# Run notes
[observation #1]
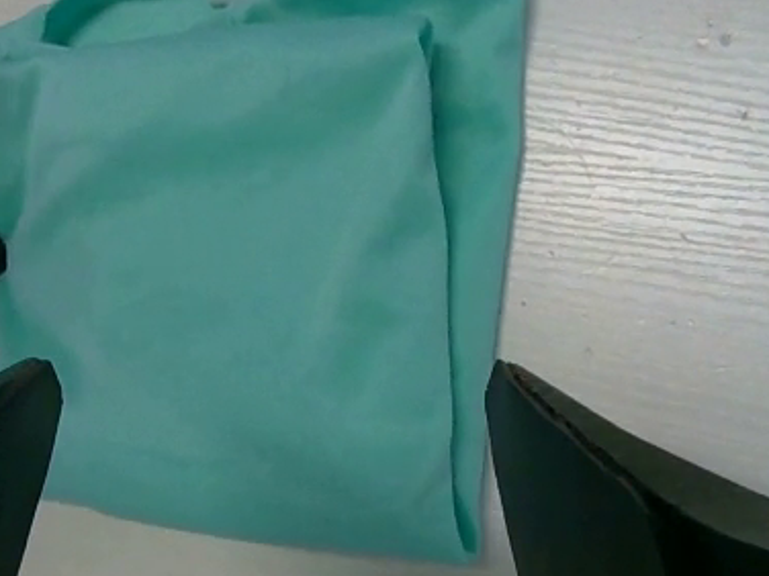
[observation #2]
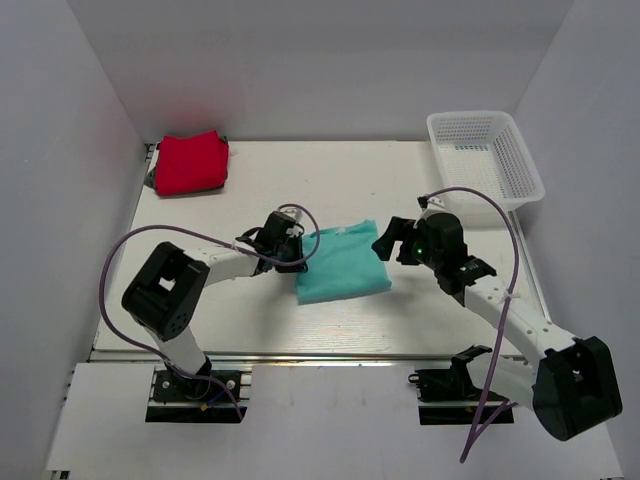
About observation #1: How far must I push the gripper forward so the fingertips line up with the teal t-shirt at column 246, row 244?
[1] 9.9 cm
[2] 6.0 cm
1
